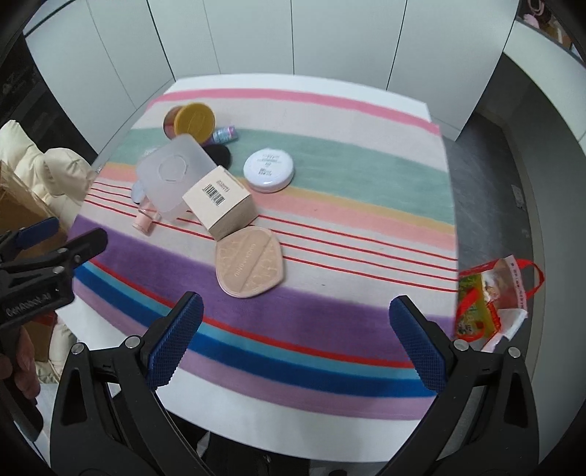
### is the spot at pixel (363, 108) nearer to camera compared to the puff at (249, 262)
no

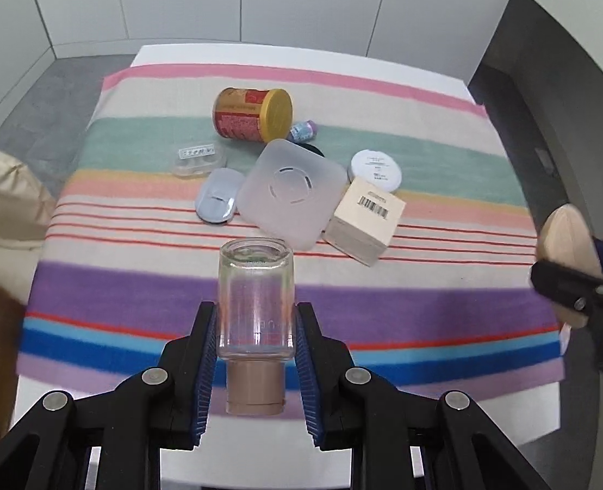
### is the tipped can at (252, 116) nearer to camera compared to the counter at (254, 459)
no

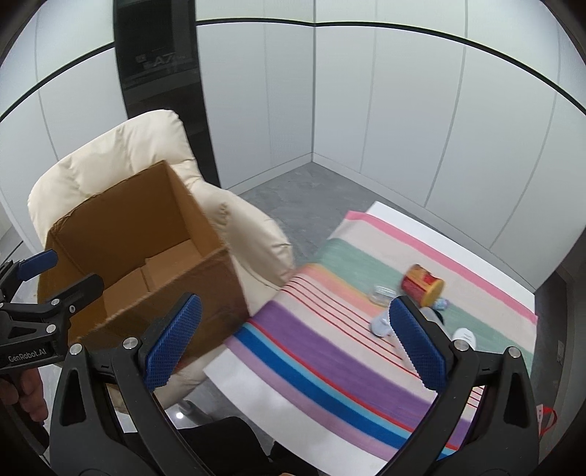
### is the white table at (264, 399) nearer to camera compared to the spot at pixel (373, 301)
yes

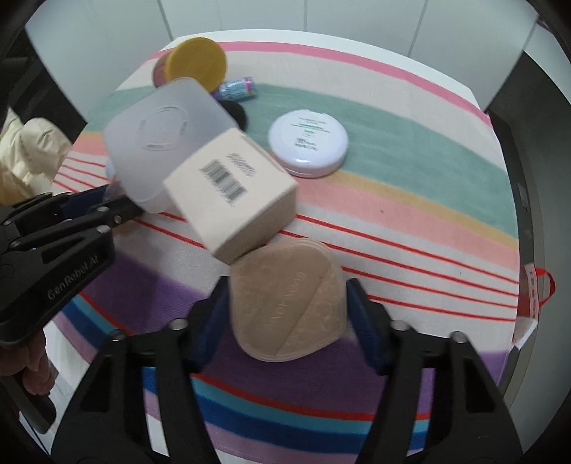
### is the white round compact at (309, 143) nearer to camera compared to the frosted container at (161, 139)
no

